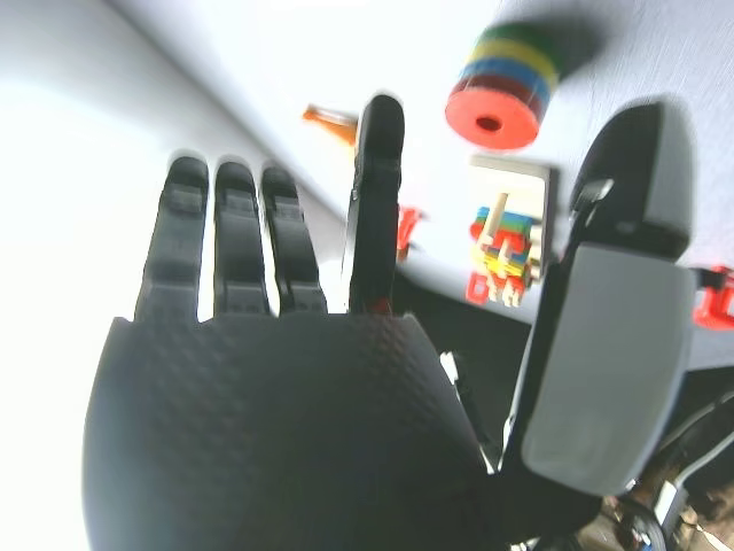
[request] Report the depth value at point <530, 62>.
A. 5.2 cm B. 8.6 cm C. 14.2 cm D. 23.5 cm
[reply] C.
